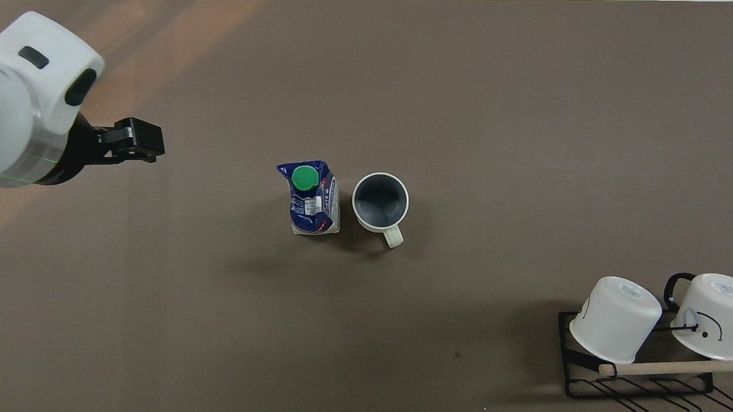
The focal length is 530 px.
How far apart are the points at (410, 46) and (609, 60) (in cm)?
33.3
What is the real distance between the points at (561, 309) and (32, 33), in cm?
77.5
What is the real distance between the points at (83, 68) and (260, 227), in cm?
48.8
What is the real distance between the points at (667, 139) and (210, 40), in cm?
78.0
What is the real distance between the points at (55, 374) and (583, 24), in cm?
102.6
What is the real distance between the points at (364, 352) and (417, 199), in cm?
25.8
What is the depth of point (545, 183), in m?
0.864
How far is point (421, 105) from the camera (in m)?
0.878
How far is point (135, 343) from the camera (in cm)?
83.1
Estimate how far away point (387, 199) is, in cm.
85.1
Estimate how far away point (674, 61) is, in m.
0.884
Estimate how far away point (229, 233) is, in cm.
85.2
